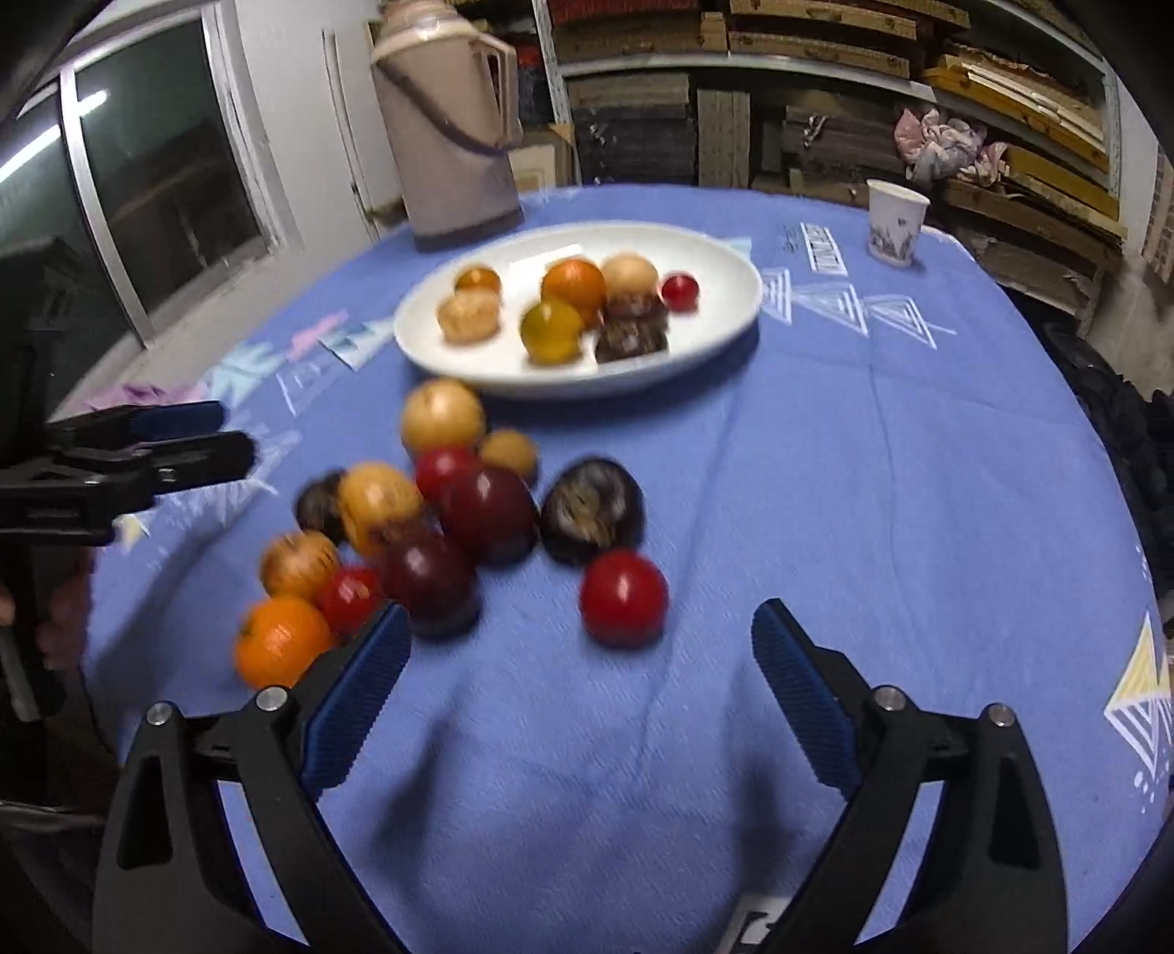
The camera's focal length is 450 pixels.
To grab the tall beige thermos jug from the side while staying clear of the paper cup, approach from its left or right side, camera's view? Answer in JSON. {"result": "left"}
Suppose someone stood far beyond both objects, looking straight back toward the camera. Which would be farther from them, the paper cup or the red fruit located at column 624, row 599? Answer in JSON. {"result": "the red fruit"}
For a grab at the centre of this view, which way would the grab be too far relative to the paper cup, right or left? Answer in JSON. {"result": "left"}
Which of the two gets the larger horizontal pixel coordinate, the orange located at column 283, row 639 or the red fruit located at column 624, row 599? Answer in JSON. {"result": "the red fruit"}
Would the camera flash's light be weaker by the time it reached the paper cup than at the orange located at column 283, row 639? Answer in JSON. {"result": "yes"}
